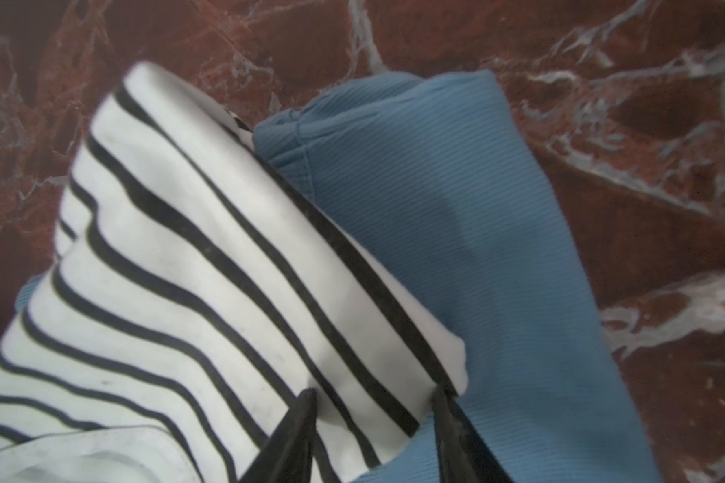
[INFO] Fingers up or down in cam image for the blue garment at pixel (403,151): up
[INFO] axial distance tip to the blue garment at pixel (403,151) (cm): 3.0
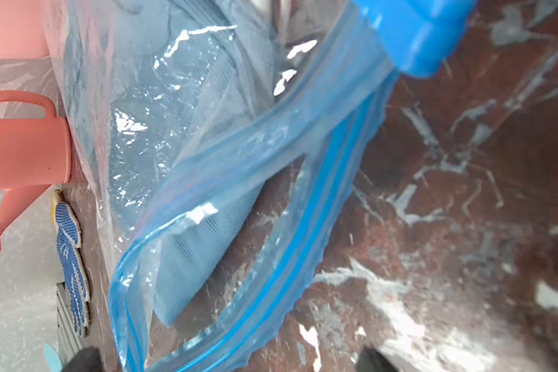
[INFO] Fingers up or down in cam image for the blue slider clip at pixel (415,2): up
